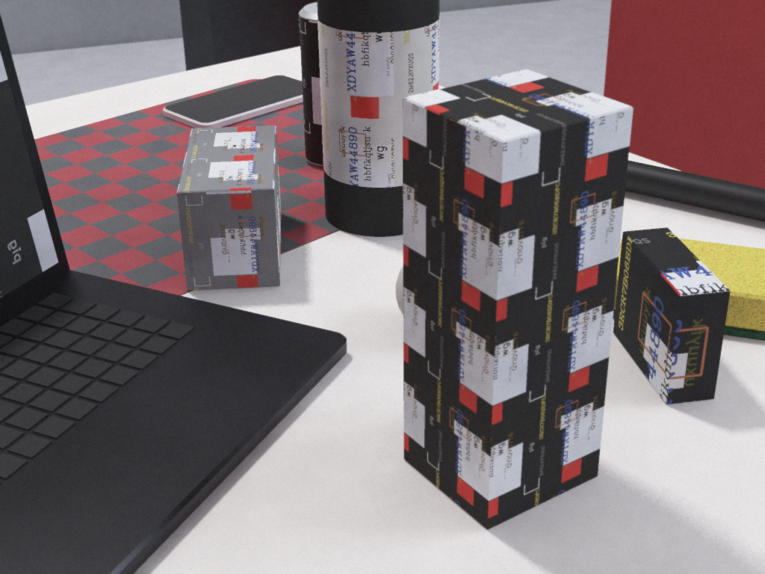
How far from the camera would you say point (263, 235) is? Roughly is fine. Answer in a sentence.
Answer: From where the picture was taken, point (263, 235) is about 749 millimetres away.
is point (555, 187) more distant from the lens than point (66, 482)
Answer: No
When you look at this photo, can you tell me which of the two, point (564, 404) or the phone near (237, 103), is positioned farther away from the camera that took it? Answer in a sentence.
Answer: Of point (564, 404) and the phone near (237, 103), the more remote from the camera is the phone near (237, 103).
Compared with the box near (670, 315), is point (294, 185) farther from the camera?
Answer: Yes
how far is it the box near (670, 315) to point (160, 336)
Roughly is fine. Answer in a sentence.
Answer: As the crow flies, the box near (670, 315) to point (160, 336) is 305 millimetres.
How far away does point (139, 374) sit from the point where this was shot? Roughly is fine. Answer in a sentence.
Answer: Point (139, 374) sits 647 millimetres from the camera.
